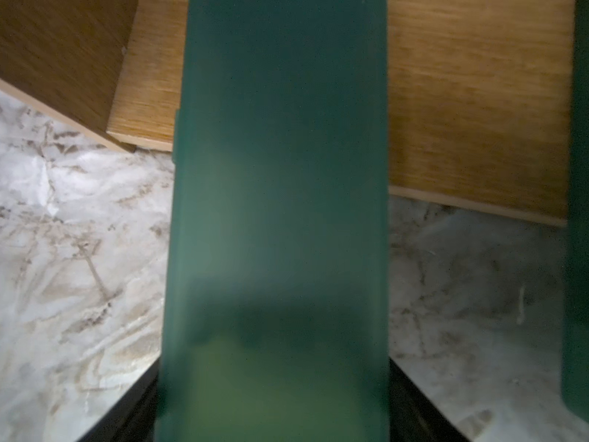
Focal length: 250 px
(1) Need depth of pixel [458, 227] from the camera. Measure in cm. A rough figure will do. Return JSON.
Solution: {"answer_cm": 13}
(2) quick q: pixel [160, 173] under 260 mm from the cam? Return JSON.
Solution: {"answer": true}
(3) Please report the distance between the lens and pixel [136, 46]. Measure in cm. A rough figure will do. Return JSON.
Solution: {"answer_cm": 11}
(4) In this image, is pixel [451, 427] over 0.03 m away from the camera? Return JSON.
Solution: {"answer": true}
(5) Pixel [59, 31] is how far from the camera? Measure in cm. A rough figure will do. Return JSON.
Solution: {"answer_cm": 8}
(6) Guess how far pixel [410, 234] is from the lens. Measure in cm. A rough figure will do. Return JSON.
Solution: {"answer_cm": 13}
